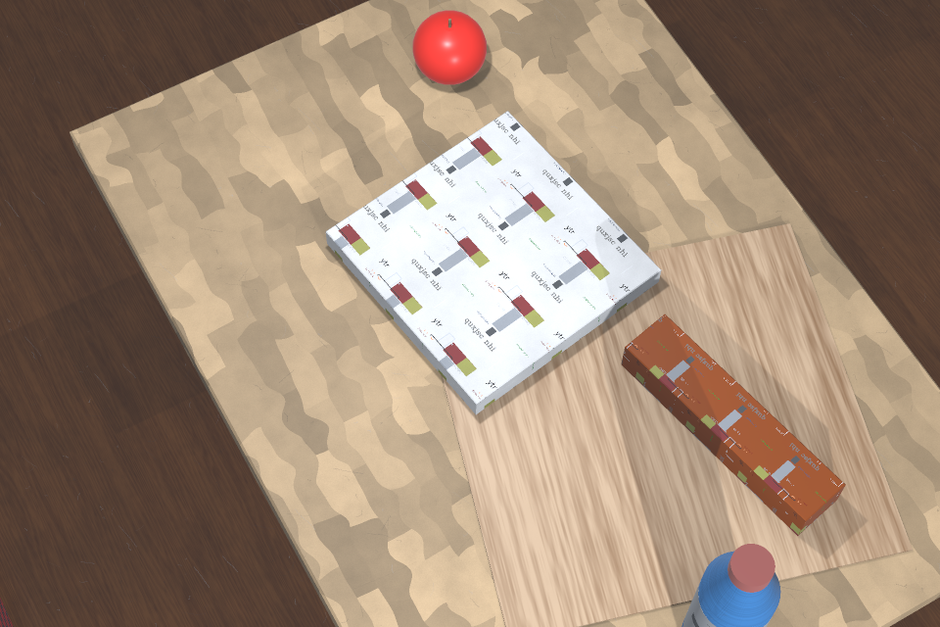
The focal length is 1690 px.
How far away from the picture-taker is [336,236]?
1407 millimetres

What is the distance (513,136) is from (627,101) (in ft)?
0.389

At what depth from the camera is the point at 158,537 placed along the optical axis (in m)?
2.020

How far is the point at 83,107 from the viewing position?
2.302 meters

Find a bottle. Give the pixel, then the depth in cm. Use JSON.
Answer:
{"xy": [736, 591], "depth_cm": 114.4}

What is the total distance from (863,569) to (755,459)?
4.67 inches

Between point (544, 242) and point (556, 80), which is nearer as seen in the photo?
point (544, 242)

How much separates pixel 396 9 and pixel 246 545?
2.476 ft

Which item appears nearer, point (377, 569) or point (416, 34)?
point (377, 569)

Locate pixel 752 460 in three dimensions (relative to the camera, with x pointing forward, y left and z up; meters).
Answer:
(1.306, -0.218, -0.114)

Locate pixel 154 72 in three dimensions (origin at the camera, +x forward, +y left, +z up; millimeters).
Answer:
(2329, 435, 331)

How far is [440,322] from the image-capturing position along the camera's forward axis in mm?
1371

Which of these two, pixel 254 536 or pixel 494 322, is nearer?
pixel 494 322

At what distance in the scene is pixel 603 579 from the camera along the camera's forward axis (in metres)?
1.296

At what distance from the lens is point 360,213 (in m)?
1.418

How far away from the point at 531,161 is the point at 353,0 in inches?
40.20

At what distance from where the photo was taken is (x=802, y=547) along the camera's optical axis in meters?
1.311

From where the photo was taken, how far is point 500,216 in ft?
4.653
